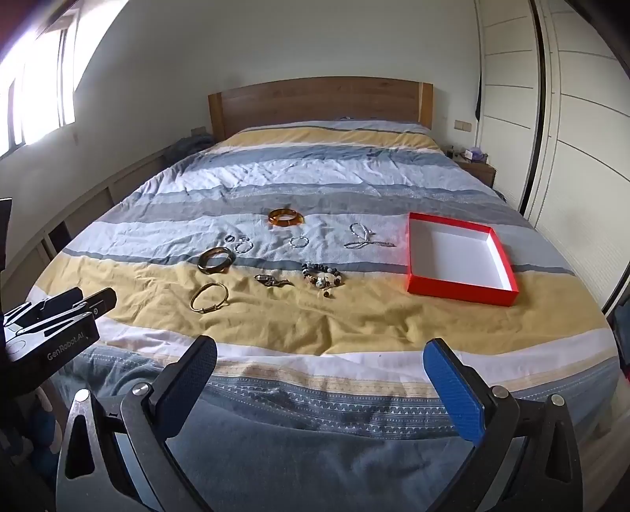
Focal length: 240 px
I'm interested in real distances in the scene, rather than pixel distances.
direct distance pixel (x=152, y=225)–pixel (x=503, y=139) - 218.4 cm.
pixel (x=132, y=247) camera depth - 52.3 cm.
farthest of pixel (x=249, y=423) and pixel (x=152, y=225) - Pixel (x=152, y=225).
